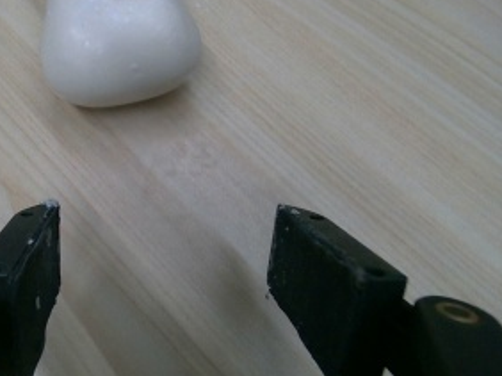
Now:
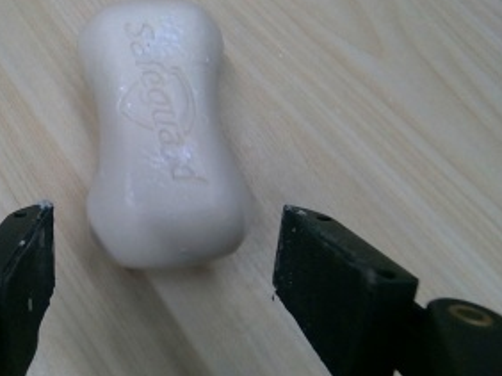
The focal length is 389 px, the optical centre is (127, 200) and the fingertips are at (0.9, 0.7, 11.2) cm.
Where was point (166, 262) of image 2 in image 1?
[121, 86]
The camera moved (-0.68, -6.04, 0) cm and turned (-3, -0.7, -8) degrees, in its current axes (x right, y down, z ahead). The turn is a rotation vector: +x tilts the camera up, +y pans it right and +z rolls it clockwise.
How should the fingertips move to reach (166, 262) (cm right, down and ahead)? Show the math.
In image 1: (121, 86)
Lens distortion: small
Without the rotation = (121, 86) rotated by (3, 0.7, 8) degrees = (143, 64)
Disparity in y = 64 - 262 = -198 px
Pixels from centre = 64 - 200 = -136 px
Depth = (focal length * move down - pixels from centre * move ahead) / disparity = (389 * (-6.04) - (-136) * 0) / (-198) = (-2349.56 - 0) / (-198) = -2349.56 / (-198) = 11.9 cm
Right of the camera = (x - centre x) * depth / focal length = (166 - 127) * 11.9 / 389 = 1.2 cm
Down from the camera = (y - centre y) * depth / focal length = (262 - 200) * 11.9 / 389 = 1.9 cm
Offset = (right, down, depth) - fingertips = (1.2, 1.9, 11.9) - (0.9, 0.7, 11.2) = (0.3, 1.2, 0.7) cm
Is that point where the fingertips would close? maybe
